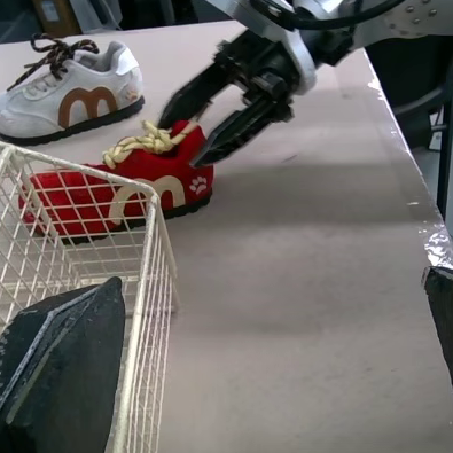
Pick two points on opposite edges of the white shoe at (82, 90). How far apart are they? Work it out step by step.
Physical size: about 13.3 cm
Endpoints: (7, 90), (141, 90)
Size in pixels = 141 - 7 = 134 px
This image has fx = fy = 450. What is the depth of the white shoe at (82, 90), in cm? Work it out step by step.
Distance = focal length * physical size / size in pixels = 450 * 13.3 / 134 = 44.7 cm
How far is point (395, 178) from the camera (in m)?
0.383
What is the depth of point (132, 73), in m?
0.445
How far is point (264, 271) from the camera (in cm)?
32.6
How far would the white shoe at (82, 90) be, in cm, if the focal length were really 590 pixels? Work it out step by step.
Distance = focal length * physical size / size in pixels = 590 * 13.3 / 134 = 58.6 cm
